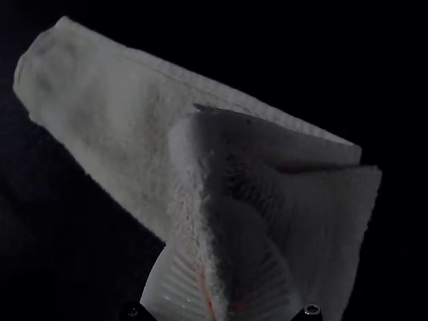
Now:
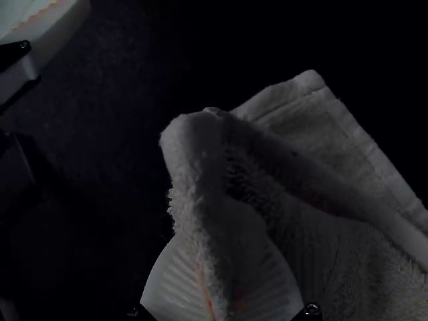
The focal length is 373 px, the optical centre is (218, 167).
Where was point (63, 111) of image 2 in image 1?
out of view
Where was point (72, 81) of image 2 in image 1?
out of view
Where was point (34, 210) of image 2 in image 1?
out of view
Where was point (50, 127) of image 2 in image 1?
out of view
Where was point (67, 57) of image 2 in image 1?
out of view
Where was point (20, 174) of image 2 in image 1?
out of view
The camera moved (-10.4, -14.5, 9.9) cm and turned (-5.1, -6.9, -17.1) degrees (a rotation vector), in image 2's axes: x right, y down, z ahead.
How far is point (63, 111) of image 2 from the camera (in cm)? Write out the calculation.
Match in image 1: out of view, so can't triangulate
Estimated depth ≈ 33.1 cm
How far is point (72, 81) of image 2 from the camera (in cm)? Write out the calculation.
Match in image 1: out of view, so can't triangulate
Estimated depth ≈ 33.6 cm
